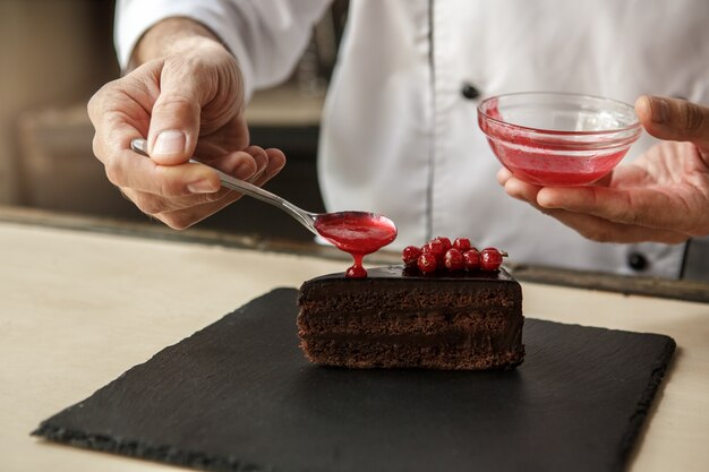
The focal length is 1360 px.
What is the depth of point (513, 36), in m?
0.843
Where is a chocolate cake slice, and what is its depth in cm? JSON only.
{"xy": [413, 320], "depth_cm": 66.6}
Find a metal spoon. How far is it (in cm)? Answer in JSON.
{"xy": [309, 216], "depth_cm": 68.8}
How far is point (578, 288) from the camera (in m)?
0.776
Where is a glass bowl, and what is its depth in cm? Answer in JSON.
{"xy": [558, 135], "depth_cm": 67.9}
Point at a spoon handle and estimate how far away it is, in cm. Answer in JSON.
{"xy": [246, 189], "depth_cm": 66.4}
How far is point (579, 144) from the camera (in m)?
0.681
